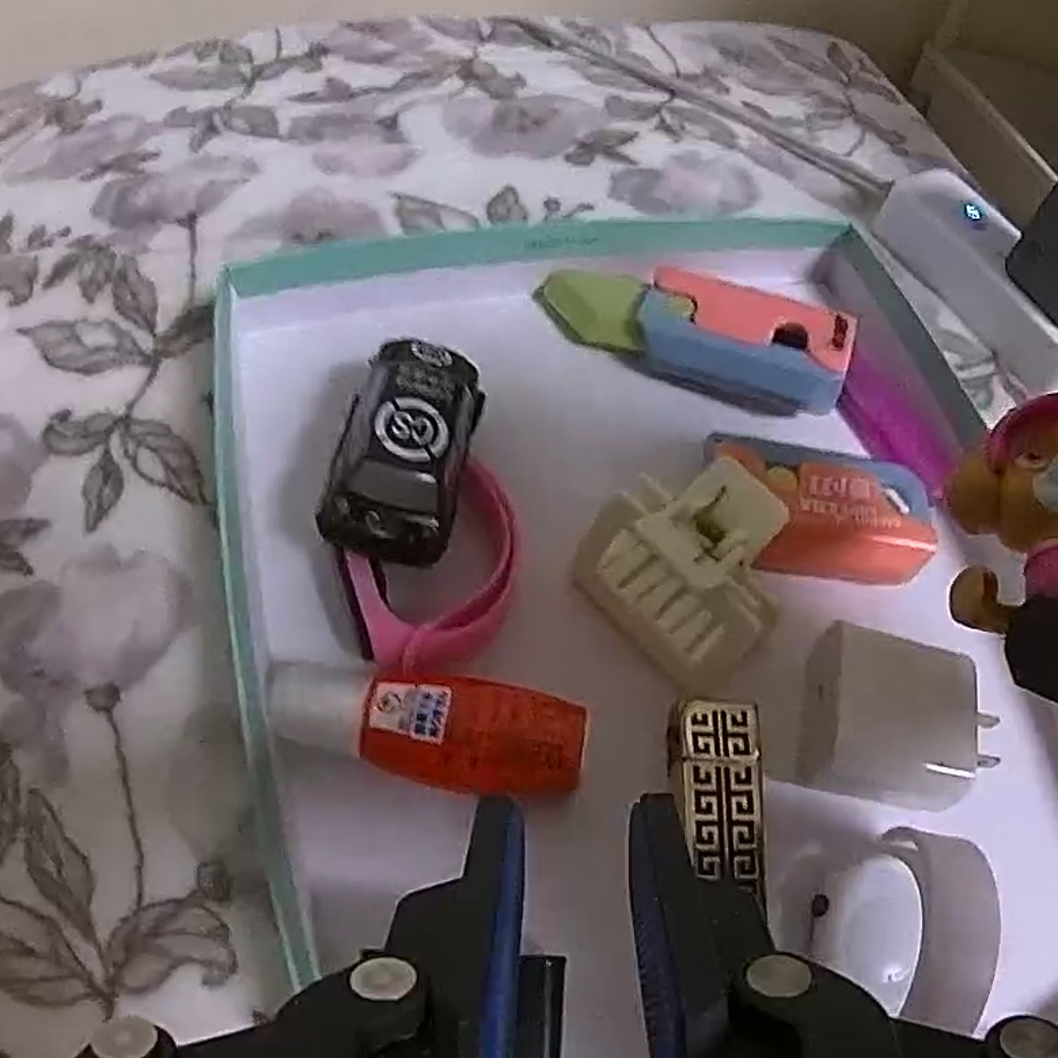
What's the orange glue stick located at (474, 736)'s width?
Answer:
24 mm
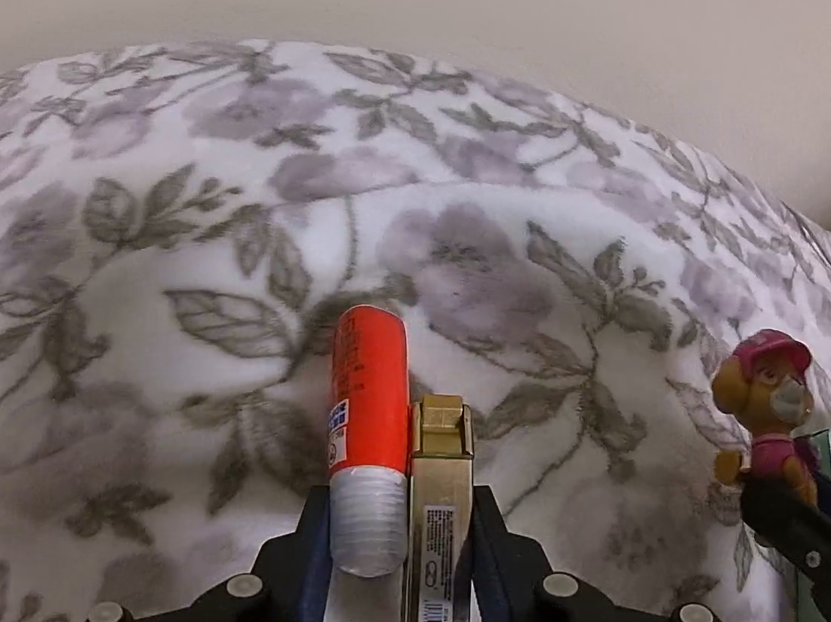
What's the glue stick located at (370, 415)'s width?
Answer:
20 mm
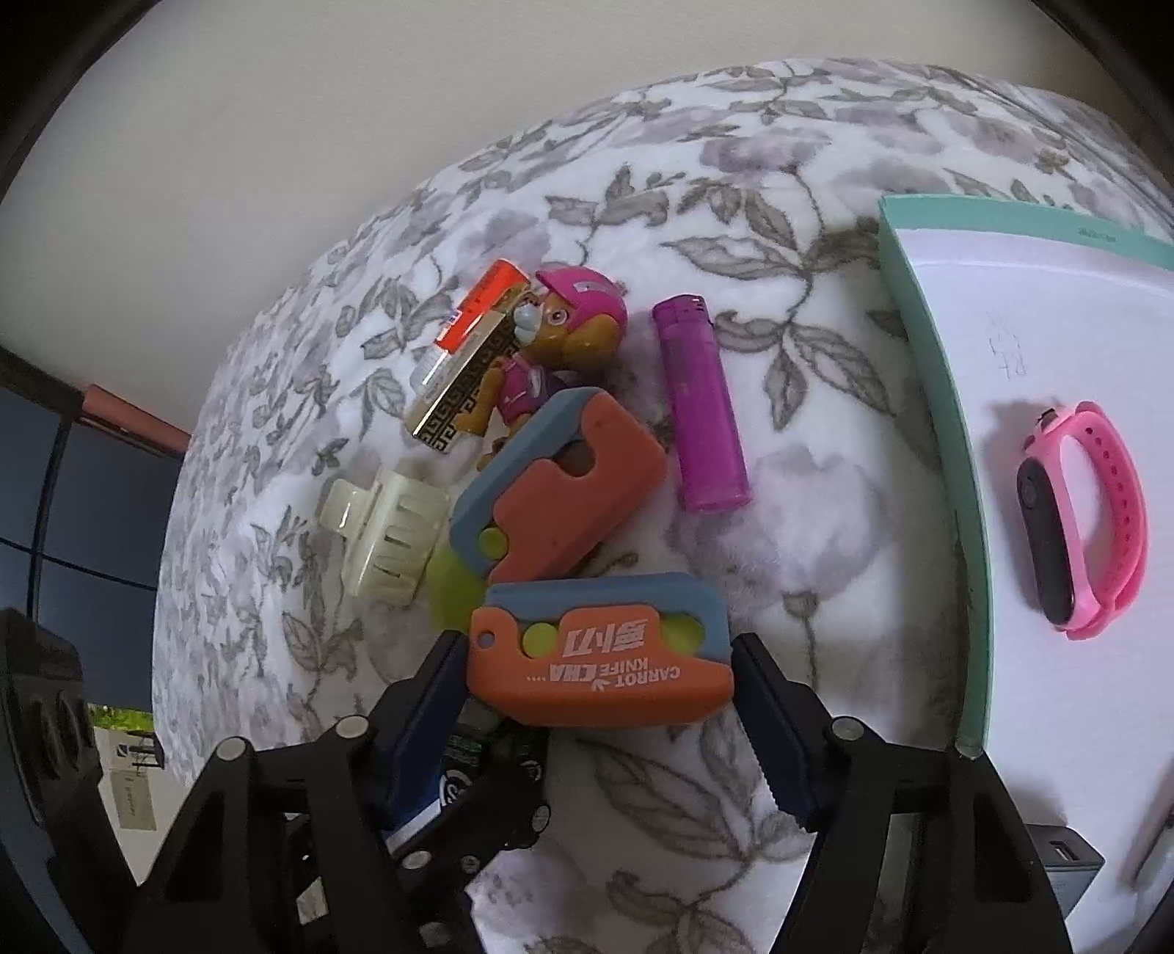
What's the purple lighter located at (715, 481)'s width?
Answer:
19 mm
